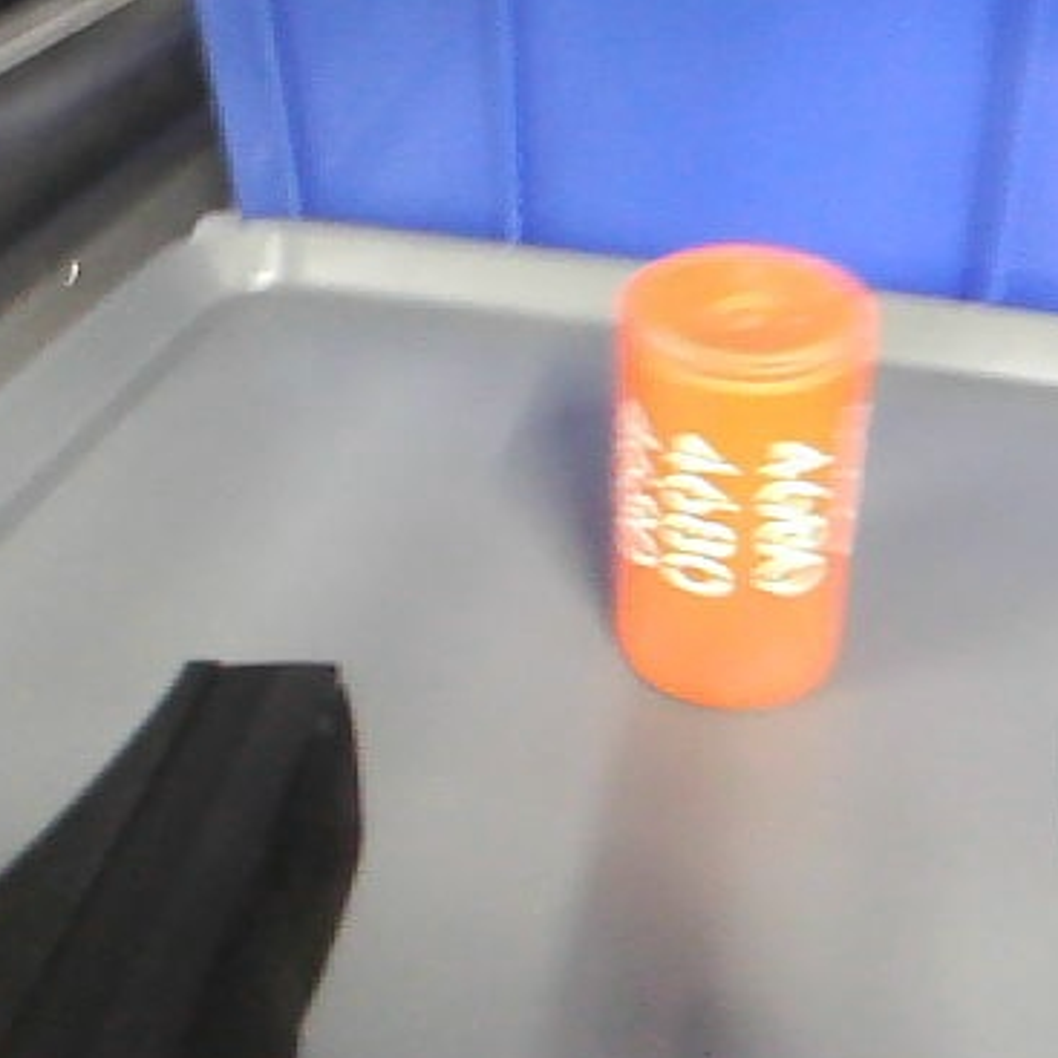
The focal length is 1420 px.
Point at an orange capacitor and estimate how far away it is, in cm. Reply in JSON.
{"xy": [745, 477], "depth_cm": 24.9}
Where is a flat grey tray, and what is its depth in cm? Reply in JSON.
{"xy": [301, 433], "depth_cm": 35.4}
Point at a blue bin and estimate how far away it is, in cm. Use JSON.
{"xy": [874, 1], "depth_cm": 36.5}
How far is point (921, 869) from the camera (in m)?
0.25
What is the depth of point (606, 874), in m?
0.25
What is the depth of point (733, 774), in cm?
26.6
